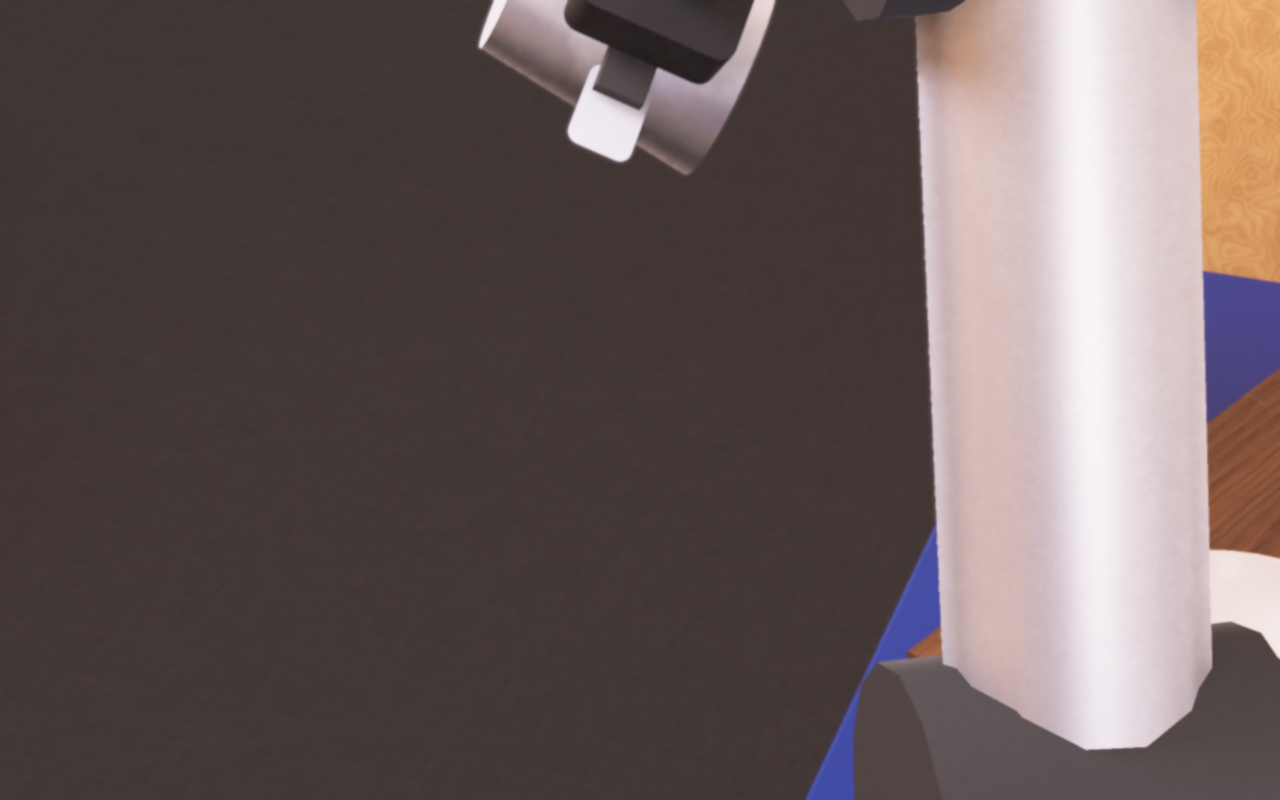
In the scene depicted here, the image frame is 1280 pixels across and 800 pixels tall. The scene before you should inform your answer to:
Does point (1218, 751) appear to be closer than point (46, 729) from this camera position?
Yes

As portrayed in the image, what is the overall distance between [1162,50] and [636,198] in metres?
2.866

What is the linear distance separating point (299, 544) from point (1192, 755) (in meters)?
2.217

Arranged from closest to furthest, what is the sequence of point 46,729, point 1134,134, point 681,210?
point 1134,134
point 46,729
point 681,210

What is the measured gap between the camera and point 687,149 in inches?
43.59

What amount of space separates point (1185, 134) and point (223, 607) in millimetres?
2163

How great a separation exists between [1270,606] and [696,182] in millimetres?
2478

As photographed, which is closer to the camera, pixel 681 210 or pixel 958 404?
pixel 958 404

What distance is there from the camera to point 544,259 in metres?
3.341

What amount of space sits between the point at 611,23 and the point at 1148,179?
427 millimetres

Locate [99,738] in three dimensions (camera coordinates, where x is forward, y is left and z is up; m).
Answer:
(2.543, 0.468, -0.293)

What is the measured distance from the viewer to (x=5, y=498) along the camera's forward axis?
2.883 metres

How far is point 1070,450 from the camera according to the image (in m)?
0.631

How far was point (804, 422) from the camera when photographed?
302.6 centimetres

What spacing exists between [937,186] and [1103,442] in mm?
66

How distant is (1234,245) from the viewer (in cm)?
163.1

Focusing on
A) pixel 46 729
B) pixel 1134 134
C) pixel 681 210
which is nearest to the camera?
pixel 1134 134

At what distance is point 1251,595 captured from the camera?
3.522 ft

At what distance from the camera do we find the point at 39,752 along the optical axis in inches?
99.40

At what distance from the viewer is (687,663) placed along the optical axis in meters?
2.649

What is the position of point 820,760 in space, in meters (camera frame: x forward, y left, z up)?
(2.525, -0.155, -0.310)

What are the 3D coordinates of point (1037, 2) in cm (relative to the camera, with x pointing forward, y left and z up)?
(61.4, -8.3, 8.3)
